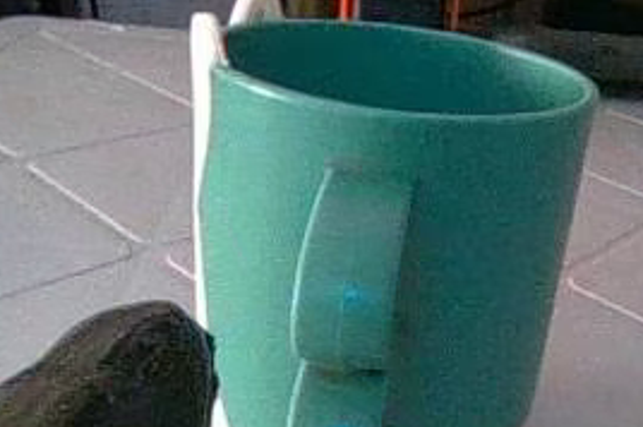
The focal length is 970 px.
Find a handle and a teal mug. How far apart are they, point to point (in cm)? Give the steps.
Handle: at (353, 241), depth ~ 16.1 cm
Teal mug: at (392, 169), depth ~ 16.6 cm
Offset across the image ~ 1.4 cm
Depth offset = 16.6 - 16.1 = 0.5 cm
Straight-line distance = sqrt(offset across the image**2 + depth offset**2) = sqrt(1.4**2 + 0.5**2) = 1.5 cm
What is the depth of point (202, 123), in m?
0.182
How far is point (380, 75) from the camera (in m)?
0.234
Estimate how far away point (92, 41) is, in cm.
58.6
